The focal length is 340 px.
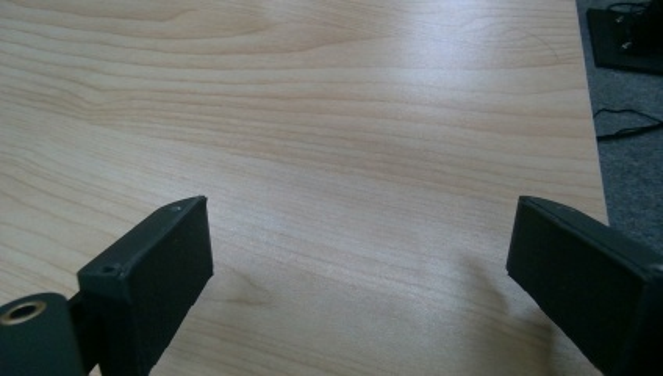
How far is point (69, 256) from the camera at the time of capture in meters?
0.115

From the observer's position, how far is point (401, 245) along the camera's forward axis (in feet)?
0.370

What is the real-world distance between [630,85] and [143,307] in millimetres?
1442

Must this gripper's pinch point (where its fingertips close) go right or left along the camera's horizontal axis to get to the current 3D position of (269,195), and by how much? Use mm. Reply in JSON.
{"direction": "left", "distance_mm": 31}

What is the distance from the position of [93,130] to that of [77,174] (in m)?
0.022

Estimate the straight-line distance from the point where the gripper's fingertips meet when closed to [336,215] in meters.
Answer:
0.010

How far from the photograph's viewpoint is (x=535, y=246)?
0.079 m

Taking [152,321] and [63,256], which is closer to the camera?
[152,321]

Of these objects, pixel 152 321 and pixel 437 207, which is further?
pixel 437 207

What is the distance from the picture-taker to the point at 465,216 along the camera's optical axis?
117 mm

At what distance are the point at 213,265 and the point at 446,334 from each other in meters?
0.075

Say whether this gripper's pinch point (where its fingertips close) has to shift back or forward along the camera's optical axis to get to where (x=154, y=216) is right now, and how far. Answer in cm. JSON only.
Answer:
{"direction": "back", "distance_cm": 3.7}

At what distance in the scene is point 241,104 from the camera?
148 millimetres

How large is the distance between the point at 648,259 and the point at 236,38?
0.575ft

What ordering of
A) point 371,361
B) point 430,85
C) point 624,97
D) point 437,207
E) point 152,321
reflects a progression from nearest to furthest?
1. point 152,321
2. point 371,361
3. point 437,207
4. point 430,85
5. point 624,97

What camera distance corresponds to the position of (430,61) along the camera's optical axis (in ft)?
0.515

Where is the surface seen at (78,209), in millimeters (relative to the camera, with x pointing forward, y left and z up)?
(124, 93, -8)

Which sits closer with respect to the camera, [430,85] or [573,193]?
[573,193]

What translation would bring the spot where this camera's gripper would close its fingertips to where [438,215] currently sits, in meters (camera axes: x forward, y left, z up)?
(0.005, -0.028, -0.003)

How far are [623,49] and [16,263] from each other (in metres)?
1.552

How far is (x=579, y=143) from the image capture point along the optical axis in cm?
13.1

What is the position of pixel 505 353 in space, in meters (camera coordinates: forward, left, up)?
(0.095, -0.049, -0.047)

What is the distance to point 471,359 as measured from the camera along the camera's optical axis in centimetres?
9.5

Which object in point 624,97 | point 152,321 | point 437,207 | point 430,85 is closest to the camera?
point 152,321

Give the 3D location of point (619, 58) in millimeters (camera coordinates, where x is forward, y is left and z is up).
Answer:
(1100, -942, 419)

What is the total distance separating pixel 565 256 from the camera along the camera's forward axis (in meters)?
0.071
